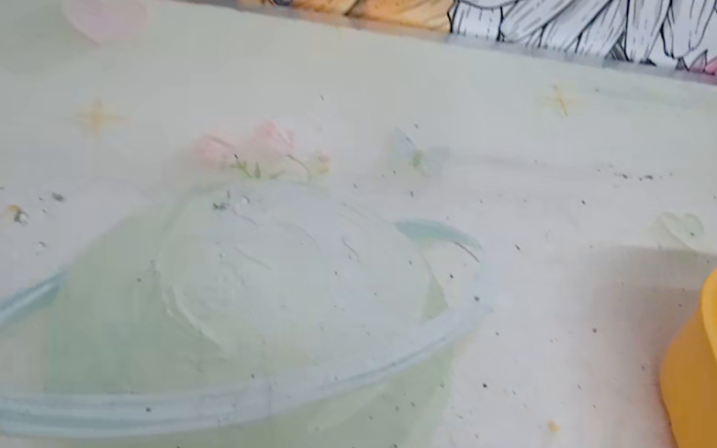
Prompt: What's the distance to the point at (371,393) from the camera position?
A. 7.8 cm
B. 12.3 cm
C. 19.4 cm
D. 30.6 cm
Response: D. 30.6 cm

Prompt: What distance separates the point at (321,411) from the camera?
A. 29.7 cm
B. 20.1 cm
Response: A. 29.7 cm

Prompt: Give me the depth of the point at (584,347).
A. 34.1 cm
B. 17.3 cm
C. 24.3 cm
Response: A. 34.1 cm

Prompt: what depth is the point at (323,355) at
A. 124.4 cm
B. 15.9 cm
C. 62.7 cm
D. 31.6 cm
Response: D. 31.6 cm

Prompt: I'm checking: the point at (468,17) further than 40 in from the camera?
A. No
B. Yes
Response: A. No

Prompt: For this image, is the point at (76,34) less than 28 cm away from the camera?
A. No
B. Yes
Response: A. No

